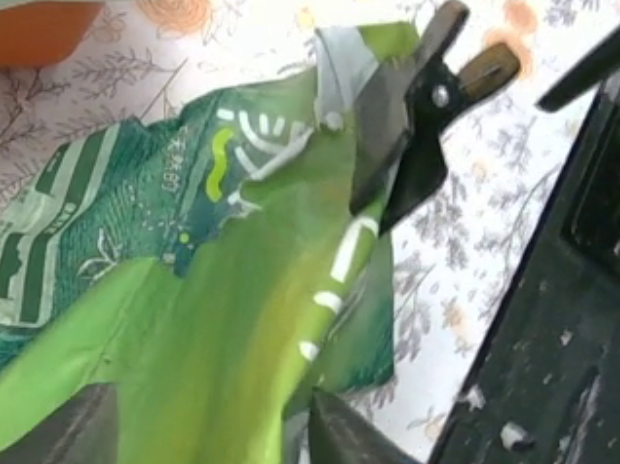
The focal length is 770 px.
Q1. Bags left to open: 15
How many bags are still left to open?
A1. 15 bags

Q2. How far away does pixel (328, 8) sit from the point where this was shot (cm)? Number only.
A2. 45.4

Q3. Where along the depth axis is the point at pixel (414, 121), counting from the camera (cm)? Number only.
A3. 21.7

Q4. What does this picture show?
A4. It shows a green printed bag lying on a white floral-patterned surface, with a dark tool at its top corner, a black object on the right and part of something orange at the top left.

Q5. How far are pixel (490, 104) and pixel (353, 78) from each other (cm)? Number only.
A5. 24.9

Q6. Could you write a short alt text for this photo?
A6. A crumpled green plastic bag and a dark tool with brownish handle ends on a floral-patterned cloth.

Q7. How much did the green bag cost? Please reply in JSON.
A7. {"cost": null, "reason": "The photo doesn't show what the bag cost."}

